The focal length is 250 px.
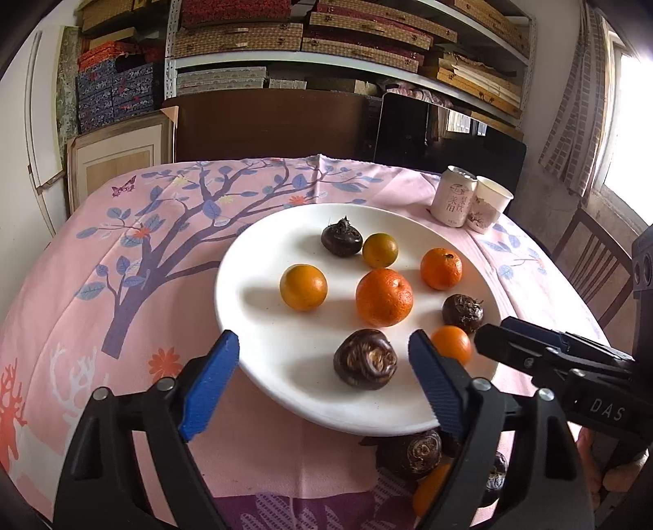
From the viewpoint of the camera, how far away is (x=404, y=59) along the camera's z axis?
0.781 meters

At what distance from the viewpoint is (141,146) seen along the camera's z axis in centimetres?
75.7

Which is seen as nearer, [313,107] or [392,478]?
[392,478]

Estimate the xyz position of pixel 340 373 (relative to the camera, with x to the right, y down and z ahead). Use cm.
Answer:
(1.1, 6.8, 15.3)

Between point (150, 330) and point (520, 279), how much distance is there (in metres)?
0.447

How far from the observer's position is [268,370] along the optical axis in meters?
0.142

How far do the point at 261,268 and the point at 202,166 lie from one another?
1.074 ft

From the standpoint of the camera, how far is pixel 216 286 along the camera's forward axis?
0.173 m

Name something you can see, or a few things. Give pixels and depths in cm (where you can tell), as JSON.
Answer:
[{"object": "table", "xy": [172, 245], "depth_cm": 25.2}, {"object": "white oval plate", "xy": [261, 261], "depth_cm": 22.9}, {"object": "dark water chestnut", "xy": [365, 359]}]

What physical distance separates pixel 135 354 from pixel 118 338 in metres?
0.027

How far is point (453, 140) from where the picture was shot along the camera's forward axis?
3.143 ft

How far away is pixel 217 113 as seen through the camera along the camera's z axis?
825 millimetres

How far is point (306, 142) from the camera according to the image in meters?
0.972

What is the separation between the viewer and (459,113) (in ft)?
2.862

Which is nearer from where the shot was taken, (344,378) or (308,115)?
(344,378)

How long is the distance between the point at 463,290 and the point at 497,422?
8.34 inches

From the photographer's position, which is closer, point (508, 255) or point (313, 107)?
point (508, 255)

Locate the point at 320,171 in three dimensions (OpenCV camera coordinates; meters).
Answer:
(-0.004, -0.178, 0.438)
